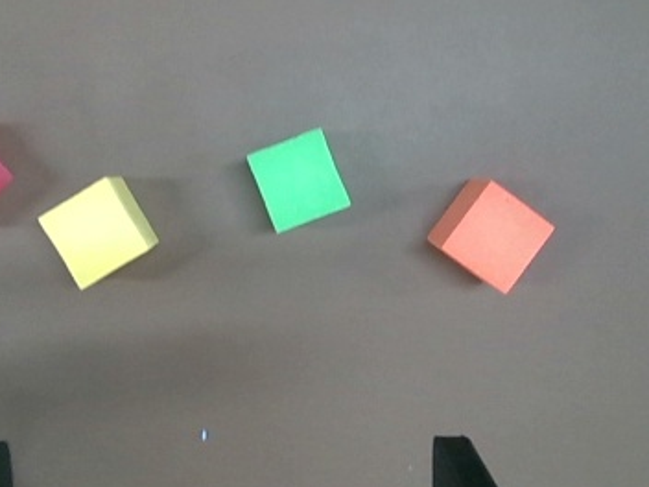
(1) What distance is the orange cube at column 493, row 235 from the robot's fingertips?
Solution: 397 mm
